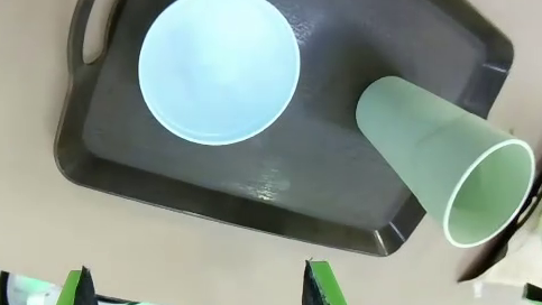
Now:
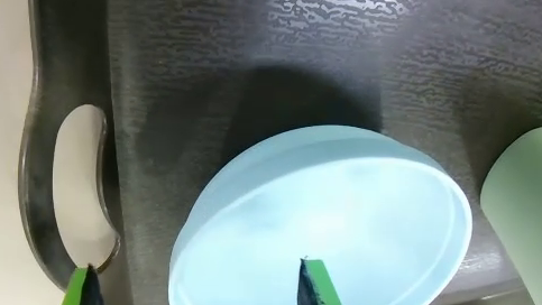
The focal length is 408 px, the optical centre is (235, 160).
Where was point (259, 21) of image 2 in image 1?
out of view
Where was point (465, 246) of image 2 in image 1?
[297, 77]
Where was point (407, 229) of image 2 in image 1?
[268, 75]
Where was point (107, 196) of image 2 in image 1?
[111, 21]
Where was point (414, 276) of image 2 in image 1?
[269, 107]
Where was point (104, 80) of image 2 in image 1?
out of view
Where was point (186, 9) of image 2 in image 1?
out of view
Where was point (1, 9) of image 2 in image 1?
out of view
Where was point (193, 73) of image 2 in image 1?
out of view
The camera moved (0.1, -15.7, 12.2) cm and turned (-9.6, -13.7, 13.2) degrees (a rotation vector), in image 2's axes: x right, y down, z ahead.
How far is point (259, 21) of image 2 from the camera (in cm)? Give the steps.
Match in image 1: out of view, so can't triangulate
Depth ~ 13.6 cm
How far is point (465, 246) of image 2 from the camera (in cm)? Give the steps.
Match in image 1: (297, 77)
Lens distortion: too large to triangulate
Depth ~ 14.0 cm
